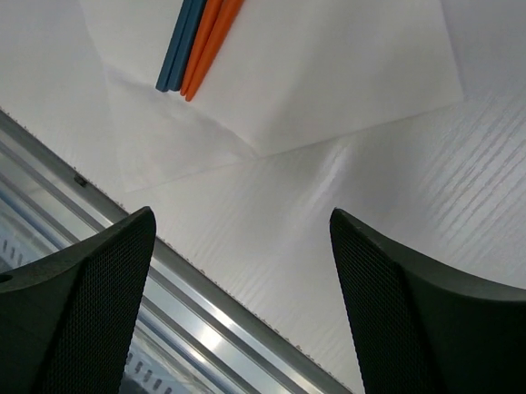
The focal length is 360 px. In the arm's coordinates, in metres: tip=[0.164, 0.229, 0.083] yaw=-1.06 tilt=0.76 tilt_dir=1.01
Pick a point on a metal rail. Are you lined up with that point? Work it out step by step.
Metal rail: at (183, 290)
Spot straight below the gripper: (290, 182)
Offset right in the image ≈ -0.082 m
Offset up in the image ≈ -0.094 m
Image right, in the arm's axes = (cos(yaw), sin(yaw)) = (cos(-1.06), sin(-1.06)) = (0.489, -0.872)
Image up, in the arm's axes = (-sin(yaw), cos(yaw)) = (0.872, 0.489)
Move = offset right × image right + offset up × image up = -0.082 × (0.489, -0.872) + (-0.094) × (0.872, 0.489) = (-0.122, 0.026) m
Target = tip + move = (0.164, 0.229) + (-0.122, 0.026) = (0.042, 0.255) m
Length of the move = √((-0.122)² + 0.026²) = 0.125 m
Lined up (within 0.02 m)? 0.125 ≥ 0.02, so no
